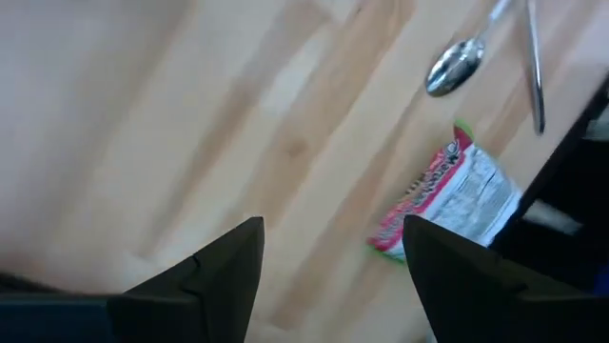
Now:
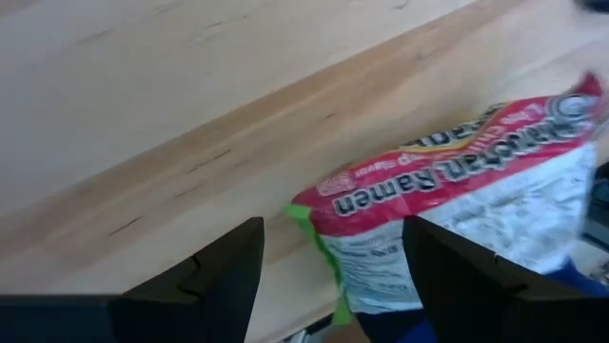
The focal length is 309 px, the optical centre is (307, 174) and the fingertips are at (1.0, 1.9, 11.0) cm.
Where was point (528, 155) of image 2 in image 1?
[442, 180]
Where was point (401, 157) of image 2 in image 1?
[397, 206]
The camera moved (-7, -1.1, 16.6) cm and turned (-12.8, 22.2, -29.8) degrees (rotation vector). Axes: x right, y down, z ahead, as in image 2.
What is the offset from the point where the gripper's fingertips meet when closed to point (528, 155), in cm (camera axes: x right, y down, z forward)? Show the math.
In image 1: (442, 180)
Lens distortion: small
Without the rotation = (442, 180) rotated by (12.8, -22.2, 29.8) degrees = (317, 147)
Shift in x = 317 - 528 = -211 px
Pixels from centre = 317 - 307 = 10 px
Depth = (focal length × move right - pixels from centre × move ahead) / shift = (309 × (-7) - 10 × 16.6) / (-211) = (-2163 - 166) / (-211) = -2329 / (-211) = 11.0 cm
Right of the camera = (x - centre x) × depth / focal length = (528 - 307) × 11.0 / 309 = 7.9 cm
Down from the camera = (y - centre y) × depth / focal length = (155 - 174) × 11.0 / 309 = -0.7 cm
Offset = (right, down, depth) - fingertips = (7.9, -0.7, 11.0) - (1.0, 1.9, 11.0) = (6.9, -2.6, 0.0) cm
Would closing now pinch that exact spot? no
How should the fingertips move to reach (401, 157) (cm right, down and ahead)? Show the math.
In image 1: (397, 206)
Lens distortion: small
Without the rotation = (397, 206) rotated by (12.8, -22.2, 29.8) degrees = (270, 148)
Shift in x = 270 - 401 = -131 px
Pixels from centre = 270 - 307 = -37 px
Depth = (focal length × move right - pixels from centre × move ahead) / shift = (309 × (-7) - (-37) × 16.6) / (-131) = (-2163 - (-614.2)) / (-131) = -1548.8 / (-131) = 11.8 cm
Right of the camera = (x - centre x) × depth / focal length = (401 - 307) × 11.8 / 309 = 3.6 cm
Down from the camera = (y - centre y) × depth / focal length = (157 - 174) × 11.8 / 309 = -0.6 cm
Offset = (right, down, depth) - fingertips = (3.6, -0.6, 11.8) - (1.0, 1.9, 11.0) = (2.6, -2.5, 0.8) cm
Would closing now pinch that exact spot? no
